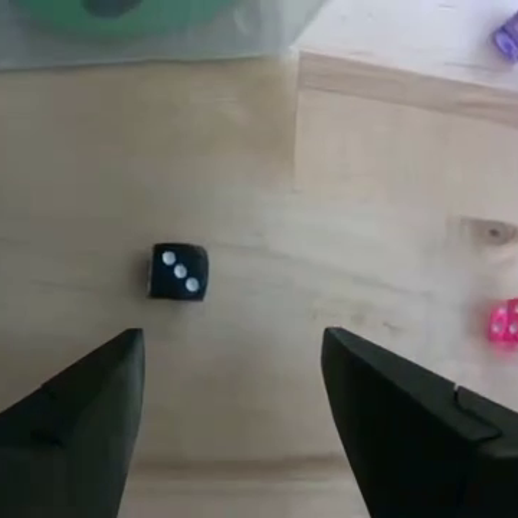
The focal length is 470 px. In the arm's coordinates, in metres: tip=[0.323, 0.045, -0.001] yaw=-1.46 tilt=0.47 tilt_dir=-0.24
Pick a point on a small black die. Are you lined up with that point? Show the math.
Small black die: at (180, 265)
Going straight down, the gripper lands at: (224, 340)
Offset right in the image ≈ -0.013 m
Offset up in the image ≈ 0.019 m
Image right, in the arm's axes = (cos(yaw), sin(yaw)) = (cos(-1.46), sin(-1.46)) = (0.111, -0.994)
Image up, in the arm's axes = (-sin(yaw), cos(yaw)) = (0.994, 0.111)
Move = offset right · image right + offset up · image up = -0.013 · (0.111, -0.994) + 0.019 · (0.994, 0.111) = (0.017, 0.015) m
Goal = tip + move = (0.323, 0.045) + (0.017, 0.015) = (0.340, 0.060) m
Distance to move = √(0.017² + 0.015²) = 0.023 m
Lined up (within 0.02 m)? 0.023 ≥ 0.02, so no
